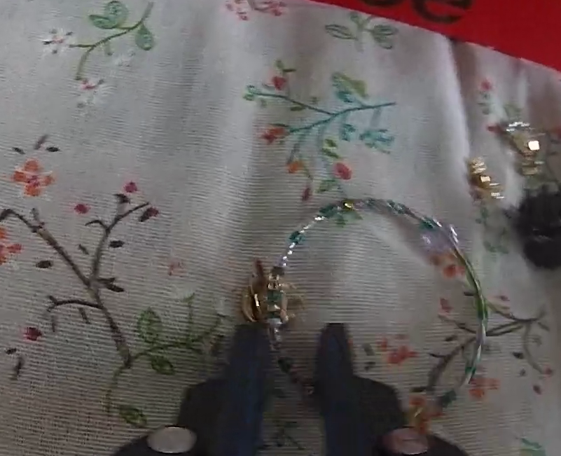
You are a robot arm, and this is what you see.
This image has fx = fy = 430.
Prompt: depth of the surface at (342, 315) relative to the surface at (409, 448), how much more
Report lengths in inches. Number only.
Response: 1.9

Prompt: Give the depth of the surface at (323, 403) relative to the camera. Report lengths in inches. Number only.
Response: 3.7

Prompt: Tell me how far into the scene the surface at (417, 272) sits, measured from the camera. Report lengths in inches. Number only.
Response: 5.4

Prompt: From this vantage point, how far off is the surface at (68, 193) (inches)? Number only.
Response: 4.9

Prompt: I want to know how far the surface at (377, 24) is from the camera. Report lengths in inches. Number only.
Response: 6.9

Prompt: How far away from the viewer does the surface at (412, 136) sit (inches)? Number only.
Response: 6.2

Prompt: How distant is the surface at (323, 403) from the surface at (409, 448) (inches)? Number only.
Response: 0.8

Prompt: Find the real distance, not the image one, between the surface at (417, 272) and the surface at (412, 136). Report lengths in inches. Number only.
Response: 1.8

